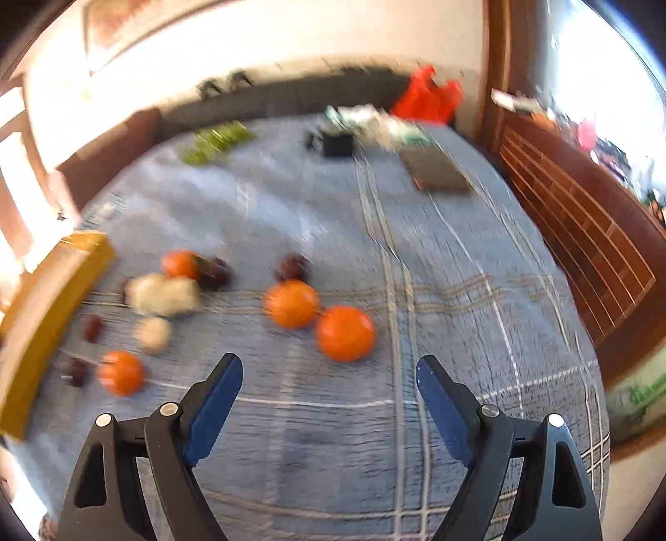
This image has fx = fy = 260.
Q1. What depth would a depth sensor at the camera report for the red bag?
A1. About 817 mm

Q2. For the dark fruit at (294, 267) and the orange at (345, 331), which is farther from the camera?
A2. The dark fruit

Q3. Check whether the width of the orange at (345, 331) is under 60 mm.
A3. Yes

